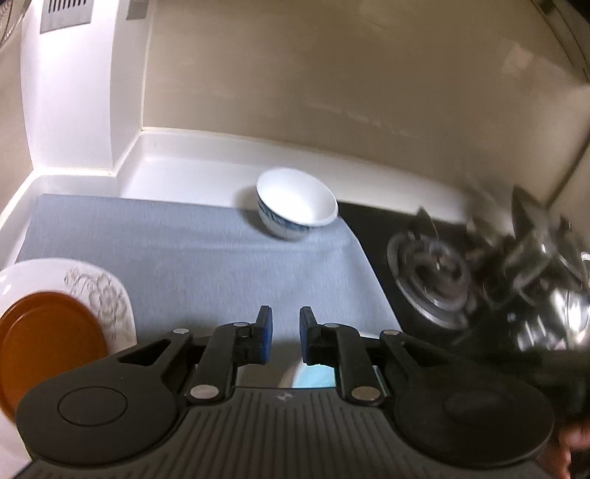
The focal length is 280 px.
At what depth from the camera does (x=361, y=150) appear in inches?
21.48

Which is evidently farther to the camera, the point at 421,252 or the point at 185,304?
the point at 421,252

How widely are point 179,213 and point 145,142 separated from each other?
0.188 m

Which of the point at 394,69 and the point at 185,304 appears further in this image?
the point at 394,69

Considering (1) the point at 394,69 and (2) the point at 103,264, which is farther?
(1) the point at 394,69

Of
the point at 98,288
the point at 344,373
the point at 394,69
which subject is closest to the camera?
the point at 344,373

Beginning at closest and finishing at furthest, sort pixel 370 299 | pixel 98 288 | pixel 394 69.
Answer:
pixel 98 288
pixel 370 299
pixel 394 69

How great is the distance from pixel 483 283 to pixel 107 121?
2.361 feet

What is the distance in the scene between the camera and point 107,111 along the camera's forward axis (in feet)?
0.847

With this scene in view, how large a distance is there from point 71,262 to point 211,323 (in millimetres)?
172

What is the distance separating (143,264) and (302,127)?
1.215 ft

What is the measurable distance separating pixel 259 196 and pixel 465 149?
0.574 meters

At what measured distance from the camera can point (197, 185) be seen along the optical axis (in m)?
0.430

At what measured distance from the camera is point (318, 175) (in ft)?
1.809

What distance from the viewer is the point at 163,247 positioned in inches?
12.63

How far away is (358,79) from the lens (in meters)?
0.423

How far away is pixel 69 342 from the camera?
0.191 meters

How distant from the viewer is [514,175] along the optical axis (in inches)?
26.01

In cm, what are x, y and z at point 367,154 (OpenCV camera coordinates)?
(16.7, -20.1, 55.4)

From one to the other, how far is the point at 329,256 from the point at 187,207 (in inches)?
8.56

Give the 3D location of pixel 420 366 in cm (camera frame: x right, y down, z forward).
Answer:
(3.8, 3.4, 6.8)

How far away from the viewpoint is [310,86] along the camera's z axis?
1.396ft

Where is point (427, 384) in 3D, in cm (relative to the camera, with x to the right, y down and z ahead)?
(3.7, 3.6, 6.0)
